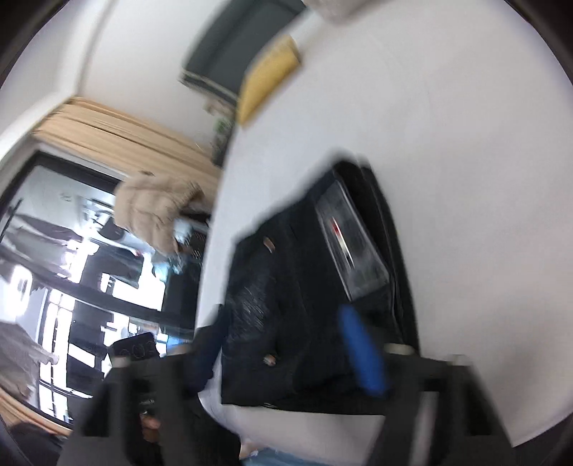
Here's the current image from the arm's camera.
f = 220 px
please estimate depth for point 425,82
A) 0.26 meters
B) 0.17 meters
B
How far is point 183,115 from where the picture was taken?
A) 2.99 meters
B) 5.12 meters
C) 1.75 meters
D) 8.75 meters
C
Estimate depth: point 132,263.
A) 2.11 meters
B) 1.05 meters
C) 0.52 meters
A
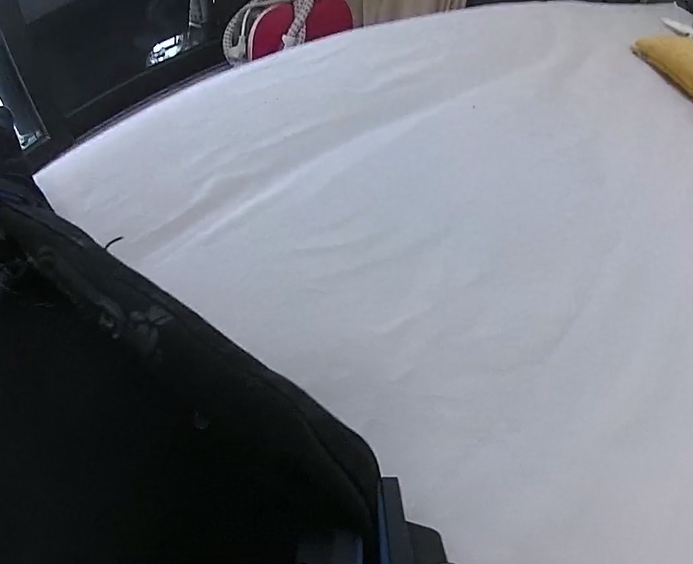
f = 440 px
please estimate depth for point 514,490
A) 0.09 meters
B) 0.15 meters
B
How far is point 2,450 from where the picture was taken?
A) 0.26 meters
B) 0.13 meters
C) 0.51 meters
B
Estimate depth: point 510,295.
A) 0.20 meters
B) 0.11 meters
A
